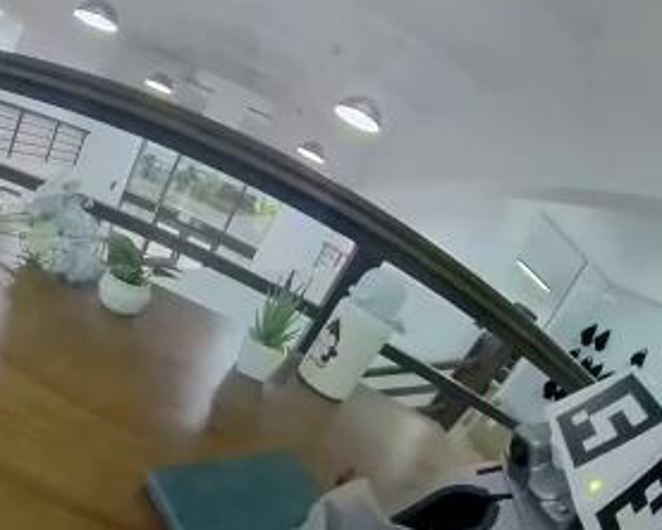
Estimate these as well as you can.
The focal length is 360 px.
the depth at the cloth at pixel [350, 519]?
Approx. 17.4 centimeters.
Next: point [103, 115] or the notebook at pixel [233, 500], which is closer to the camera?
The notebook at pixel [233, 500].
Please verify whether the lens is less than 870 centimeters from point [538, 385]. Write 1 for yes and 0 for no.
1
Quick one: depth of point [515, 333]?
Approx. 84.5 centimeters.
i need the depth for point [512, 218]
Approx. 347.4 centimeters.
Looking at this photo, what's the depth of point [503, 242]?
Approx. 345.5 centimeters.
